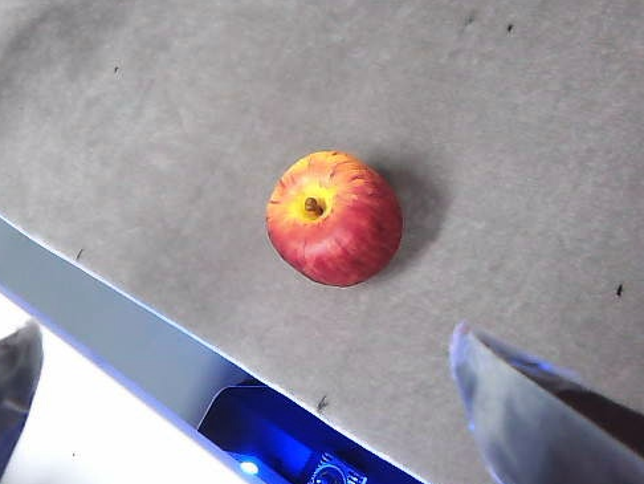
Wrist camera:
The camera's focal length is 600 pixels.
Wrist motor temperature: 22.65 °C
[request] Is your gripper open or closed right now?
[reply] It is open.
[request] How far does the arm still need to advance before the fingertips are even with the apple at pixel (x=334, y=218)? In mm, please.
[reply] Estimated 166 mm.
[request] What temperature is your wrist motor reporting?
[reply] My wrist motor is reporting 22.65 °C.
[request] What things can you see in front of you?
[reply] I can see a red and yellow apple, a grey-brown surface with small dark marks, two gripper fingers, and a blue-lit recess with a circuit board in it.
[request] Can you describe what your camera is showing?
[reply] A red and yellow apple sits on a grey-brown surface, with gripper fingers at the lower left and right and a blue-lit recess with electronics at the bottom edge.
